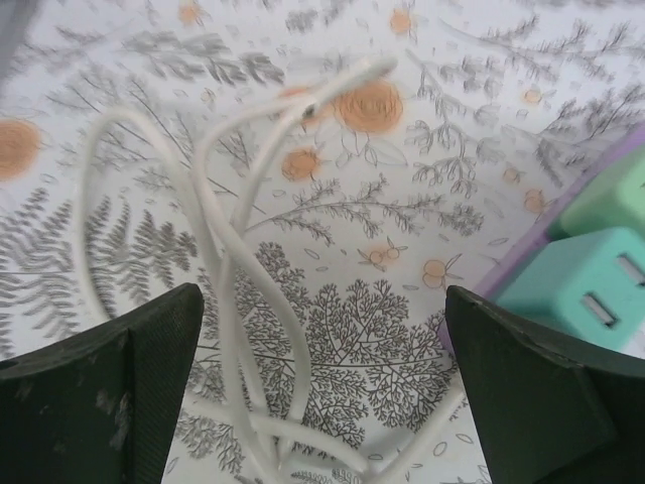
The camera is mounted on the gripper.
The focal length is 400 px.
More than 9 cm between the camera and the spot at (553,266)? yes
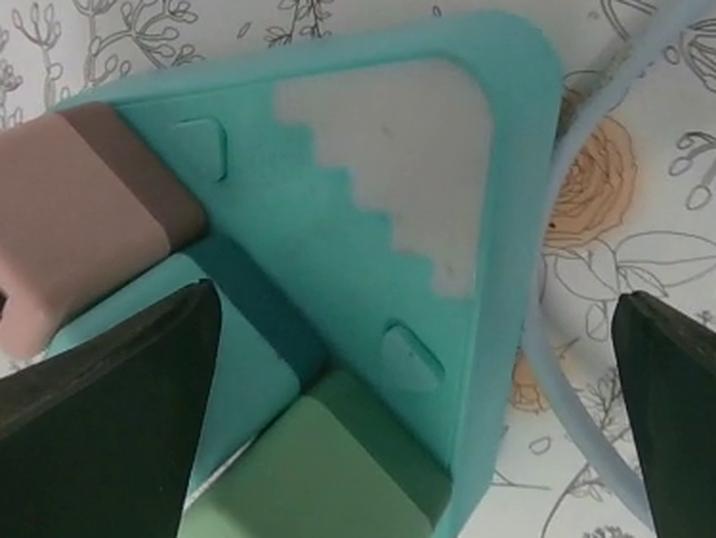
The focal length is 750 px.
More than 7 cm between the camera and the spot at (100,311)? yes
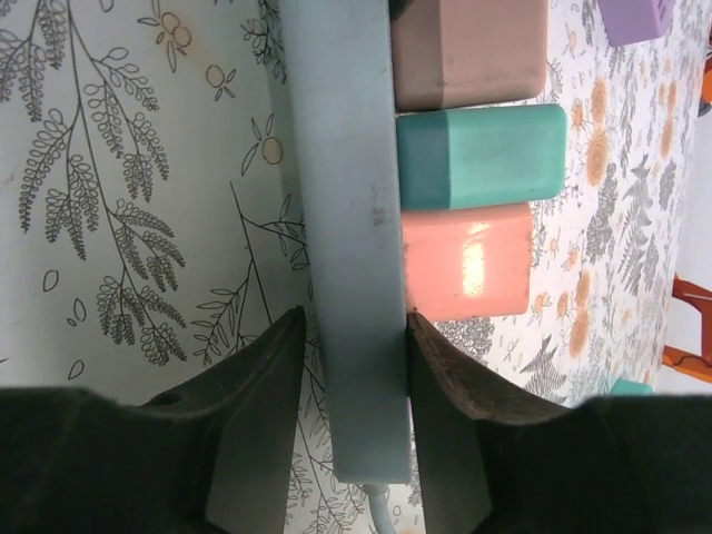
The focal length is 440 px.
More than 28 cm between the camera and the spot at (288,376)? no
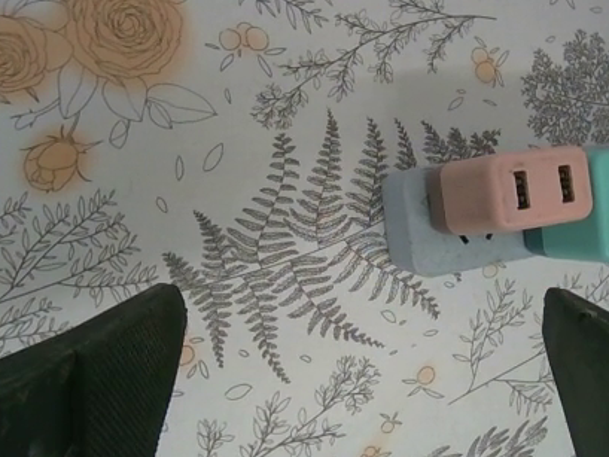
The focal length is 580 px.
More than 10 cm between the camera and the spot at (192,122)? yes
